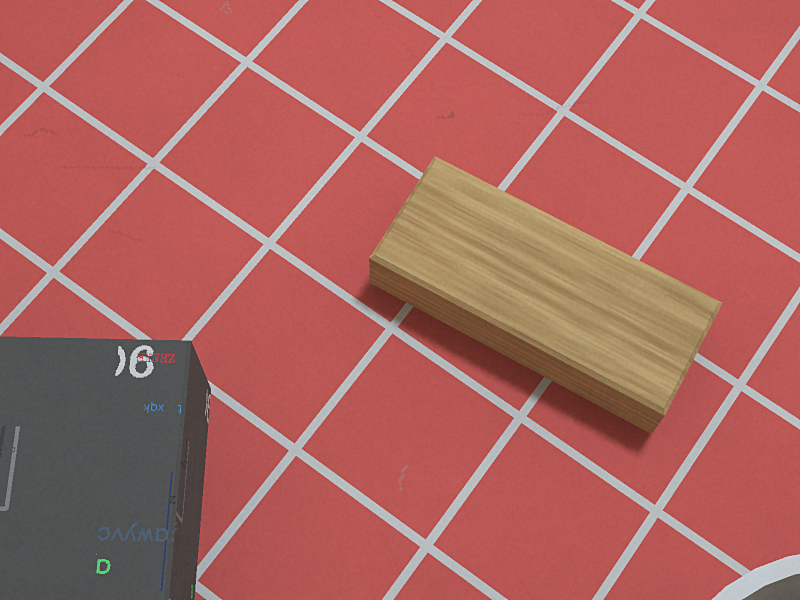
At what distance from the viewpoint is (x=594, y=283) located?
1.023ft

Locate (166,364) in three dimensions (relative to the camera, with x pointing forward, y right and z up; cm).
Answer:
(28.2, -5.3, -1.5)

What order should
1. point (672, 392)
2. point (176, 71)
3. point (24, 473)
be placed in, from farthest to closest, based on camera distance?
1. point (176, 71)
2. point (672, 392)
3. point (24, 473)

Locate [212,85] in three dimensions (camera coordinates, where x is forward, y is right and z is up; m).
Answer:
(0.353, -0.053, 0.061)

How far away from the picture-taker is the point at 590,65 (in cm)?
35.8

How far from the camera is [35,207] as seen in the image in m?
0.338

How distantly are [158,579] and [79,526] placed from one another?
0.069 feet

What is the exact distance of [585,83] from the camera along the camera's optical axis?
355mm

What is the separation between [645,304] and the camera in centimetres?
31.0

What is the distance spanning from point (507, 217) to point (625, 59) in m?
0.073

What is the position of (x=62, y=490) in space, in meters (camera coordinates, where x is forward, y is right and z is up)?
(0.271, -0.074, -0.041)

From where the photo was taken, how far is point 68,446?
0.275 meters

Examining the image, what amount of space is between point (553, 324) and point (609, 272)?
0.020 meters

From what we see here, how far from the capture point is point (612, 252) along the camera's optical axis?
0.315 m

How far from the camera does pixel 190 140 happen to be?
0.347 meters

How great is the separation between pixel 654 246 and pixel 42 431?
6.52 inches

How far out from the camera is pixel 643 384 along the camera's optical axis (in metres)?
0.302

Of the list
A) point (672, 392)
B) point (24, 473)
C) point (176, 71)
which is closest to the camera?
point (24, 473)

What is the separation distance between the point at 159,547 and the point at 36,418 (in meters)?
0.041

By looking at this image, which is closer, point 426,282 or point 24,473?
point 24,473

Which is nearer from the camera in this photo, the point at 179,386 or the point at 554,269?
the point at 179,386

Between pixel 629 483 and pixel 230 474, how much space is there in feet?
0.328

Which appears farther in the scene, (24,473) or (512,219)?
(512,219)
